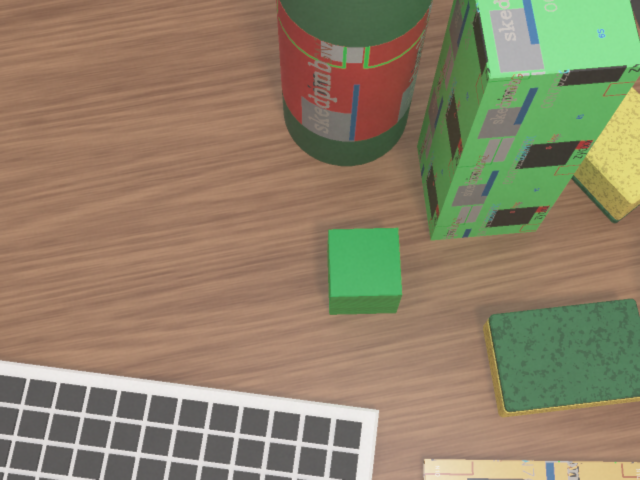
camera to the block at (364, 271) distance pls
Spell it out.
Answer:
fifty-seven centimetres
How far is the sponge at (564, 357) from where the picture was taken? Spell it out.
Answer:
fifty-seven centimetres
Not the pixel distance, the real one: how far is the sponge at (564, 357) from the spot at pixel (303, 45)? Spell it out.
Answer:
twenty-five centimetres
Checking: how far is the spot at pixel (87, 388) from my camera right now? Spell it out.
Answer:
fifty-seven centimetres
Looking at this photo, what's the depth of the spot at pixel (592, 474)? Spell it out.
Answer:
fifty-six centimetres
